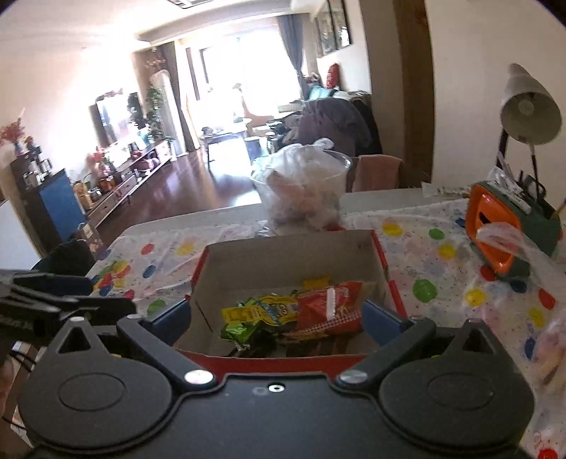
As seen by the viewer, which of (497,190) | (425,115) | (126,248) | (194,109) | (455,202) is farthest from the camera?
(194,109)

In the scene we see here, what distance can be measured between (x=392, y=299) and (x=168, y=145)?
4.767 meters

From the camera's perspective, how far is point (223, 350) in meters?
0.380

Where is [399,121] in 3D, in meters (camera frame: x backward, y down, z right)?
(-1.914, -1.018, 1.035)

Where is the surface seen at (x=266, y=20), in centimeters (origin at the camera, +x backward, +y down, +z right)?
(-343.1, -389.0, -20.8)

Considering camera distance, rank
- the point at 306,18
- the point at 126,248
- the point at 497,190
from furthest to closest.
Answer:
the point at 306,18, the point at 126,248, the point at 497,190

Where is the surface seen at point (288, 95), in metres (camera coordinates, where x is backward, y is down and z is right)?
(-4.238, -2.612, 0.187)

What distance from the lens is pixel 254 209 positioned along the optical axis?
754 mm

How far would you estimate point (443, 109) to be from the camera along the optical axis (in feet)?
2.997

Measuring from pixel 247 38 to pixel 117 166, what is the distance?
10.268 feet

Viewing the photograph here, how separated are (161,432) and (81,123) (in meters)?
3.723

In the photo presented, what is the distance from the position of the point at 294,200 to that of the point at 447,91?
3.082 ft

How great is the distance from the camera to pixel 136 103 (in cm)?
353.4

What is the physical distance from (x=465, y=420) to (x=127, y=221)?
128.27 inches

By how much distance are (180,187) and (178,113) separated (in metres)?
2.041

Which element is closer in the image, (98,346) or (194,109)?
(98,346)

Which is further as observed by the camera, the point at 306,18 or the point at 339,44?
the point at 306,18

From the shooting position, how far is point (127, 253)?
670mm

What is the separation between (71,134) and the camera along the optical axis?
2.228 meters

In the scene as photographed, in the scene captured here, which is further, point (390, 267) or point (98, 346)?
point (390, 267)

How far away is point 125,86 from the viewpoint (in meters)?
3.219

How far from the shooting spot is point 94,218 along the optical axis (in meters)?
2.294

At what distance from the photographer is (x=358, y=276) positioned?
0.453 m
